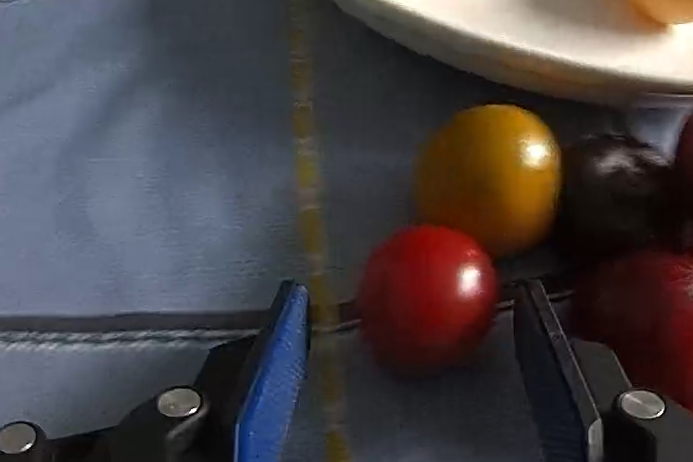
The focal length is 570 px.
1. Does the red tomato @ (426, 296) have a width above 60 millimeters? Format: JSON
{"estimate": false}
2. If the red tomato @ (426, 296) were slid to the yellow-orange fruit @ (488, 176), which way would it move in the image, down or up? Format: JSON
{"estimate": "up"}
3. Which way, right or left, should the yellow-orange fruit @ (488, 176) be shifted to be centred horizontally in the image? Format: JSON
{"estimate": "left"}
